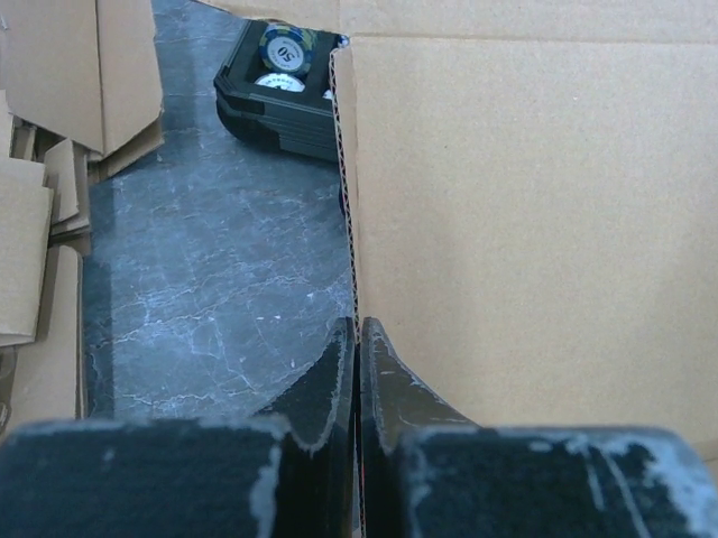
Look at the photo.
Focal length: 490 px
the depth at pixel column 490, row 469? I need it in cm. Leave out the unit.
3.1

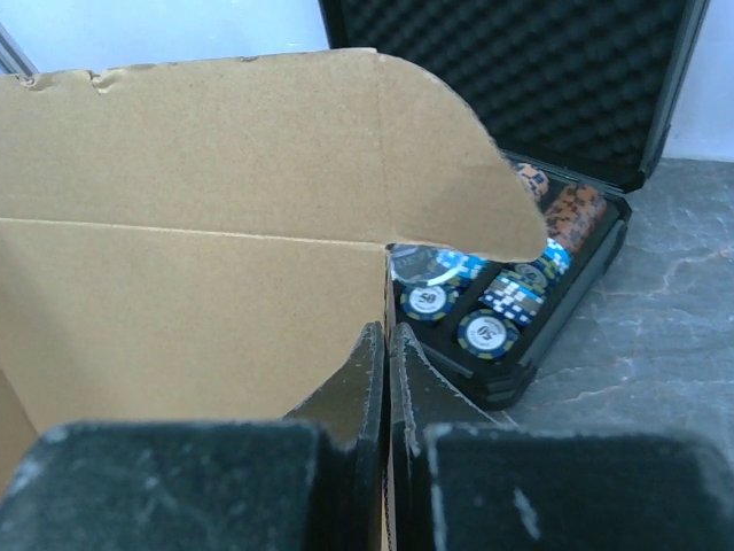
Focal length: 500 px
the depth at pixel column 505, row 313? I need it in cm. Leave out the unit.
33.8

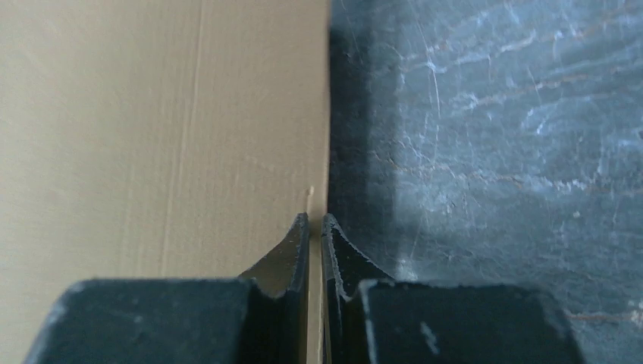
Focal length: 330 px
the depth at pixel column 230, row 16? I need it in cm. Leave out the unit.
18.2

